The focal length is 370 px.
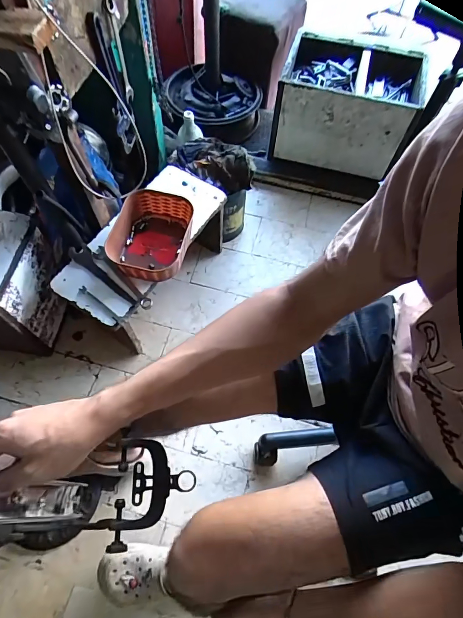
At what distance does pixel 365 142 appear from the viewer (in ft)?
3.665

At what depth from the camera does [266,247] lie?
116.9 cm

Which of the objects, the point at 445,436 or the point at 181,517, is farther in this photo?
the point at 181,517

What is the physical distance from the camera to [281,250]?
1170mm

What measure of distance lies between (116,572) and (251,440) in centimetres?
38.8

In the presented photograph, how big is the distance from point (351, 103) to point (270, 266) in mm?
509

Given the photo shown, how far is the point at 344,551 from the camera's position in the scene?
39.7cm

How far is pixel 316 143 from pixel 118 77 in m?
0.662

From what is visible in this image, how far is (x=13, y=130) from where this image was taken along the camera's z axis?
610 mm

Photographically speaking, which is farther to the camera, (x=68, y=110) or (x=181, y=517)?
(x=181, y=517)

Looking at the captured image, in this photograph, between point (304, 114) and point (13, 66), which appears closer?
point (13, 66)

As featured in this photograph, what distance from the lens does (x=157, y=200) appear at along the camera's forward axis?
863 millimetres

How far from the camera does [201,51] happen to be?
5.179 feet

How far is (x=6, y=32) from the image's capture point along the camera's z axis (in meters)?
0.456

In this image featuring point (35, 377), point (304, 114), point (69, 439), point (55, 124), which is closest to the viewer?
point (69, 439)

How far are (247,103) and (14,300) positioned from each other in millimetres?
1034

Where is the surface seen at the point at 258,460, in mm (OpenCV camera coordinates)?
(63, 358, 867)

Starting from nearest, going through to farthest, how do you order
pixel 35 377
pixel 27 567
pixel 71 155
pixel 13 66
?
1. pixel 13 66
2. pixel 71 155
3. pixel 27 567
4. pixel 35 377

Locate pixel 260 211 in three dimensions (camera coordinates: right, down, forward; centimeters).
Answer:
(9.8, -32.7, 123.3)

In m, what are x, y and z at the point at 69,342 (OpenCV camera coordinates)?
(-0.445, 0.092, 1.007)

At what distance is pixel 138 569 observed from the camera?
72.8cm

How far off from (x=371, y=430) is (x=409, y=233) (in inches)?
11.68

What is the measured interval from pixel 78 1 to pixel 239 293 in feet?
2.395
